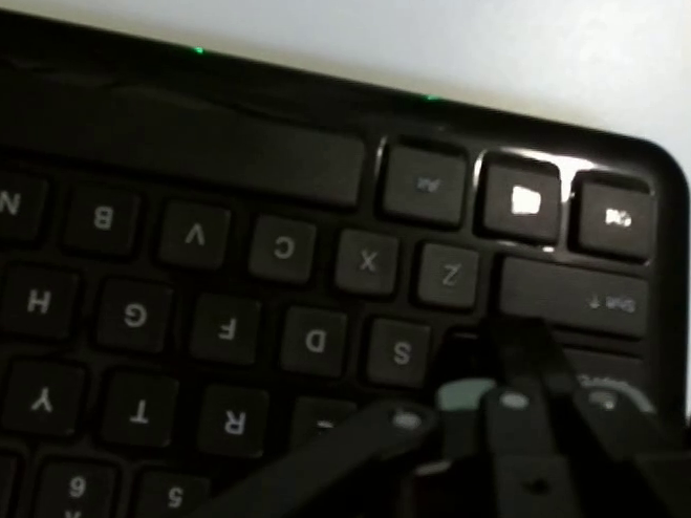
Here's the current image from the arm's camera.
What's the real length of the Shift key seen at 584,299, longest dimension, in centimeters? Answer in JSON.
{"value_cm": 3.6}
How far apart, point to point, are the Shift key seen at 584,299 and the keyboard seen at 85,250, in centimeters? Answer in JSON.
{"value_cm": 11.2}
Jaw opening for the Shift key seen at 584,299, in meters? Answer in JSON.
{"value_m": 0.014}
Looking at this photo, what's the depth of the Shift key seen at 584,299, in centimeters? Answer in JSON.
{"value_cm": 17.9}
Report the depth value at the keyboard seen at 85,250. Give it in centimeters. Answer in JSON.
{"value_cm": 16.1}
